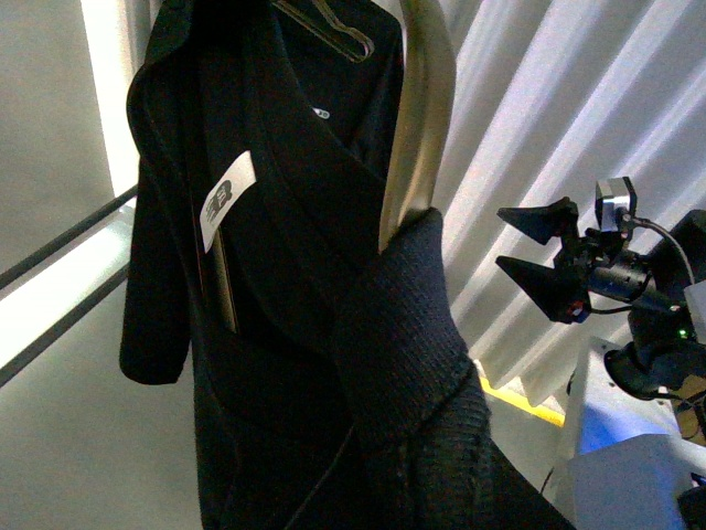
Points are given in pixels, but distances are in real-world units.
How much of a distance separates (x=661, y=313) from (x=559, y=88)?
87.1 cm

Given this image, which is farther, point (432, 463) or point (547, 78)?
point (547, 78)

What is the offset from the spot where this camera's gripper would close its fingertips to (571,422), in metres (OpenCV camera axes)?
(0.260, 0.167, 0.436)

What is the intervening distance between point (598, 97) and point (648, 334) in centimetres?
85.1

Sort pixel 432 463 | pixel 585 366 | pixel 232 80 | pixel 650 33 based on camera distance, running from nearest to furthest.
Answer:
pixel 432 463 → pixel 232 80 → pixel 585 366 → pixel 650 33

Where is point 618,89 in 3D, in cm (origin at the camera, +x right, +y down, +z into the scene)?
(66.8, -45.5, 109.6)

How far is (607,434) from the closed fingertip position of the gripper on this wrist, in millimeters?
529

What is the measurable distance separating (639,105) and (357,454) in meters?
1.324

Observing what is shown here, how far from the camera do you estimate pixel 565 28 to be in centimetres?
102.9

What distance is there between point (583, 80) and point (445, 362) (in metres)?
1.279

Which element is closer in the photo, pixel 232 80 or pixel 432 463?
pixel 432 463

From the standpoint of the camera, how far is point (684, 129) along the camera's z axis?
105.8 centimetres

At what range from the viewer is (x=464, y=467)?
0.063 meters

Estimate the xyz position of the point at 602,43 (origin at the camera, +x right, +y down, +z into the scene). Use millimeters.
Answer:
(590, -535, 1027)

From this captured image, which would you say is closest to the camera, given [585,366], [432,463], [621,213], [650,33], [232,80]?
[432,463]

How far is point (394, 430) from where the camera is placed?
67 millimetres

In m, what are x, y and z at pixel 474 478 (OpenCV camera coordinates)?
(0.017, 0.029, 0.062)

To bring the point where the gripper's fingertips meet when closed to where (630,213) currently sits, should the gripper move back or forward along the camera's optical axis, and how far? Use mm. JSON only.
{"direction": "forward", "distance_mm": 308}

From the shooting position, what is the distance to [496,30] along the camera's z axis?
1092 mm

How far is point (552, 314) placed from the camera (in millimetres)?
440

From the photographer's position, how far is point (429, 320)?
0.069 m

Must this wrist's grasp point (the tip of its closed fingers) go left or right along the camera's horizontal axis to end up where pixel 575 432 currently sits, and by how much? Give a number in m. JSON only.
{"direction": "right", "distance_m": 0.252}

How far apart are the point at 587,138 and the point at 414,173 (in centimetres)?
135.4

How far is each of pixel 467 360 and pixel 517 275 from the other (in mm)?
404

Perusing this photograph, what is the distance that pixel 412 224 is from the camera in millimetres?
80

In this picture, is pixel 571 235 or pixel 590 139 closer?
pixel 571 235

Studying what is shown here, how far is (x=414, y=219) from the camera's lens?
0.265 feet
